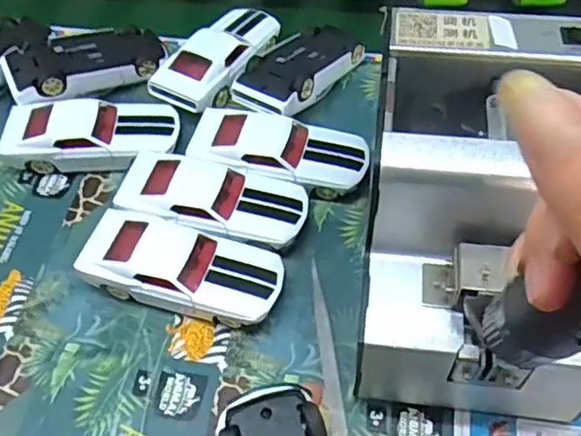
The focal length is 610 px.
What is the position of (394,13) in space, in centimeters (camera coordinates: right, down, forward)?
(5.7, -11.2, 33.3)

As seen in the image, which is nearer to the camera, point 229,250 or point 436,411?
point 436,411

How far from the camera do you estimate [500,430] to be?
34.4 cm

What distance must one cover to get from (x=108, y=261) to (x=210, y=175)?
8.8cm

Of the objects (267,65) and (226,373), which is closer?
(226,373)

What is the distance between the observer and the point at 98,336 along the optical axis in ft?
1.28

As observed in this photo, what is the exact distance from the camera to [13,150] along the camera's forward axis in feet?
1.48

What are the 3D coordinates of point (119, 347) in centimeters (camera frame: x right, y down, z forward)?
(-10.7, 8.1, 38.5)

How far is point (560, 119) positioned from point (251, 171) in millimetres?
307

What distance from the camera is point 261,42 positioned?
0.51m

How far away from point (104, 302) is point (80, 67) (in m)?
0.20

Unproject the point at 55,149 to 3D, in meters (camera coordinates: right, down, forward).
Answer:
(-0.171, -0.050, 0.449)

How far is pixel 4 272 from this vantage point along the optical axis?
421mm

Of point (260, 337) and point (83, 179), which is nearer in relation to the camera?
point (260, 337)

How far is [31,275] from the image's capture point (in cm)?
41.8

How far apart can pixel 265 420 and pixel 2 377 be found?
7.22 inches

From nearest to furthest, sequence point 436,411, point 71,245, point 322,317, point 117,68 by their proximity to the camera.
point 436,411
point 322,317
point 71,245
point 117,68

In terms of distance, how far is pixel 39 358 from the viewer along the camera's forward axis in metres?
0.39

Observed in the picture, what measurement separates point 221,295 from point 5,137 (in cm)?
21.2

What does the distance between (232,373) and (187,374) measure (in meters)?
0.03

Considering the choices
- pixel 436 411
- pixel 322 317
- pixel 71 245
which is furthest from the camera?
pixel 71 245

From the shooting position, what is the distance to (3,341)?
15.41 inches

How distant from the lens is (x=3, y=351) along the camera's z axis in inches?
15.28
